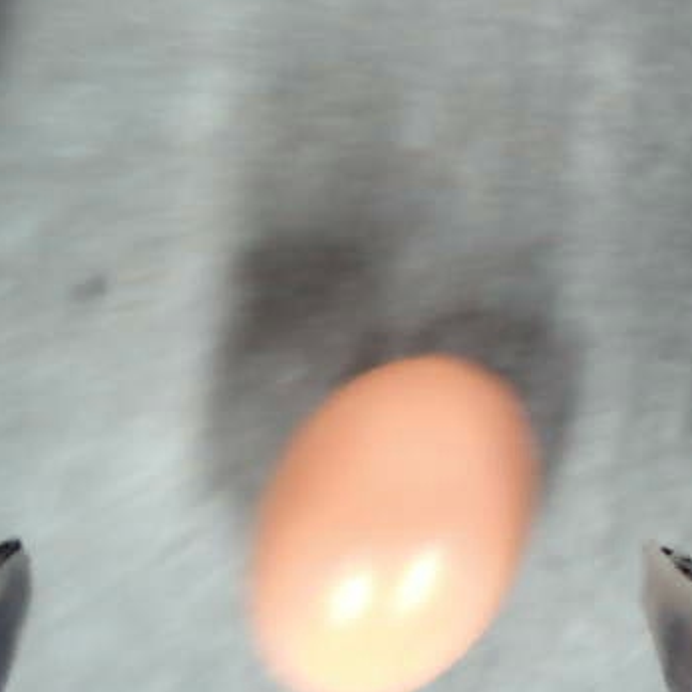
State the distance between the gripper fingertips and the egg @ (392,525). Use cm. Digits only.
1.7
